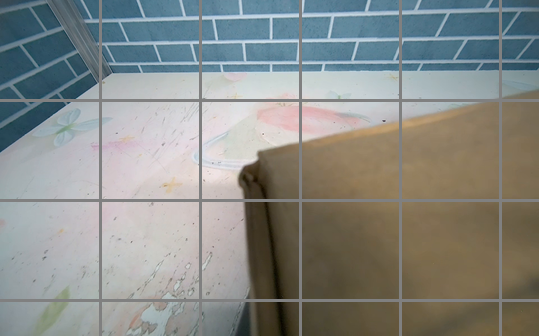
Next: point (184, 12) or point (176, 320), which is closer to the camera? point (176, 320)
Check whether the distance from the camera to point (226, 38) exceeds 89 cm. No.
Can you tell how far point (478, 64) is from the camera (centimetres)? 42.5
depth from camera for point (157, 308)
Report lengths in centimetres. 15.1
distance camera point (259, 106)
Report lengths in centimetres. 34.3
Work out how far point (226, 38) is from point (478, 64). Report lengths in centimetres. 57.0
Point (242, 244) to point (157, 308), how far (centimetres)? 8.1
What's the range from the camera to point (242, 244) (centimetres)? 18.0
